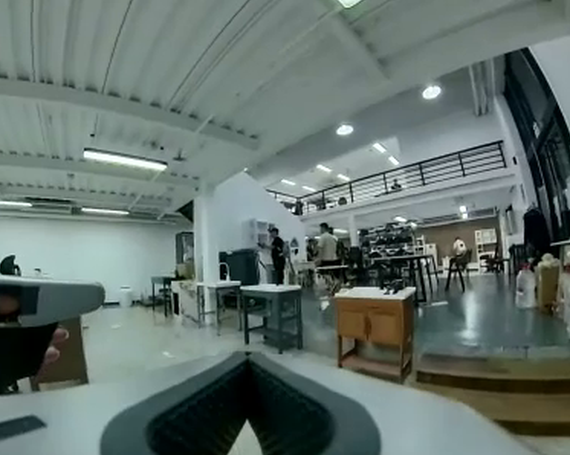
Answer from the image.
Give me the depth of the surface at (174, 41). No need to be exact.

About 145 centimetres.

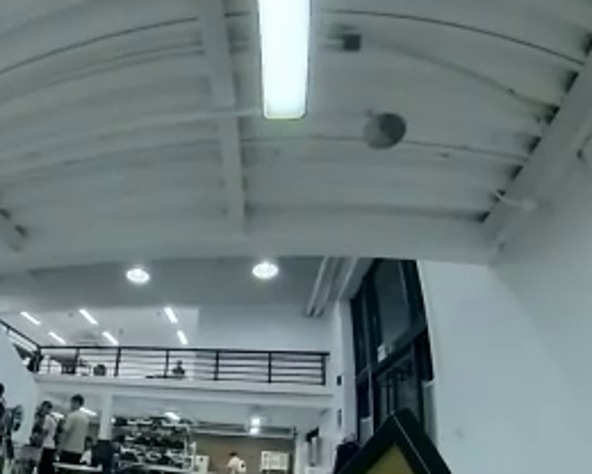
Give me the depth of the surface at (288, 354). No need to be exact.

About 602 centimetres.

